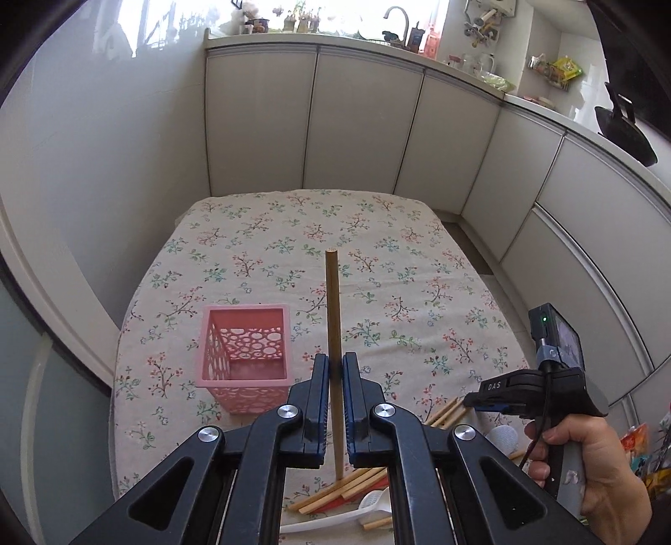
<question>The point at 468,324 is further than the point at 170,414 by how much? No need to be exact. Tell me briefly.</question>
<answer>154 mm more distance.</answer>
<question>What's the range from the camera to the pink perforated basket at 243,360? No need to be exact. Answer in a sentence.</question>
<answer>The camera is 280 mm from the pink perforated basket at 243,360.</answer>
<question>The point at 459,160 and the point at 282,441: which is further from the camera? Answer in a sentence.</question>
<answer>The point at 459,160 is the farther one.</answer>
<question>Could you work out the distance between the point at 485,169 and the pink perforated basket at 243,360? No need to be exact. Tell me briefly.</question>
<answer>roughly 1229 mm</answer>
<question>How much farther than the point at 506,130 is the point at 485,169 from the camera? No need to be exact. Answer in a sentence.</question>
<answer>Depth difference is 194 mm.</answer>
<question>i need the depth for the point at 500,273
No need to be exact. Answer in a sentence.</question>
<answer>The camera is 969 mm from the point at 500,273.</answer>
<question>Please determine how far apart the point at 500,273 and the point at 506,130 are. No need to be exact. Tell me briefly.</question>
<answer>Roughly 641 mm in a straight line.</answer>
<question>Measure the point at 282,441 to the point at 170,414, straight line. No need to be exact. Tell me briefly.</question>
<answer>About 242 mm, straight-line.</answer>
